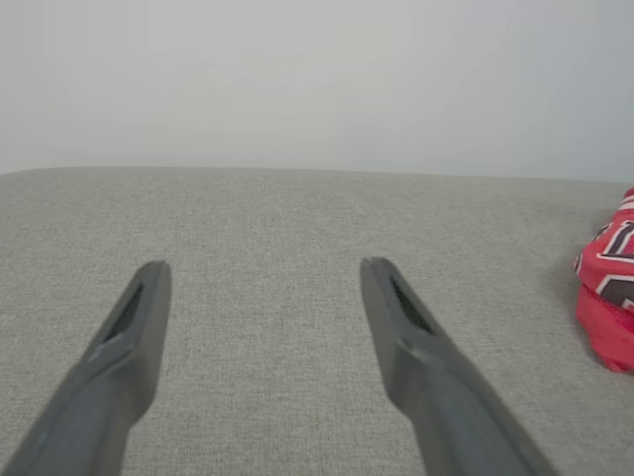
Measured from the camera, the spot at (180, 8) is 51 cm away.
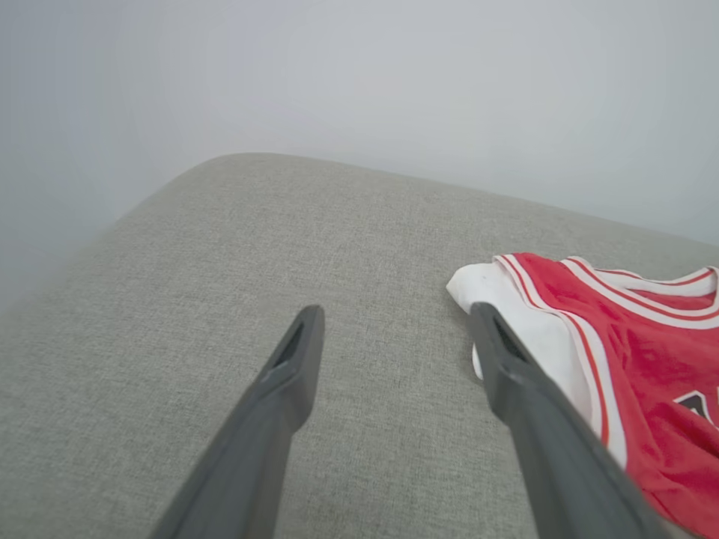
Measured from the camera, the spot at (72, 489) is 17 cm away.
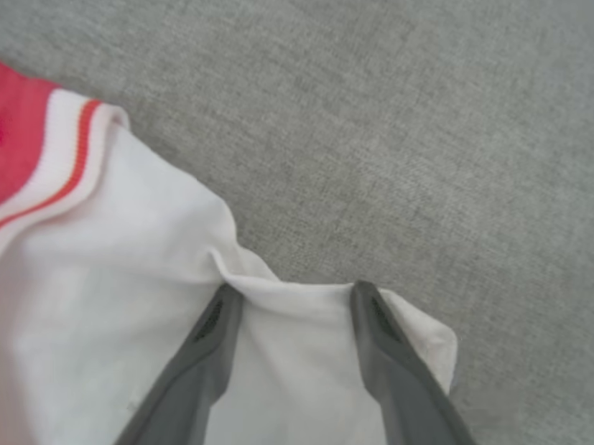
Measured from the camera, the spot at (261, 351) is 10 cm away.
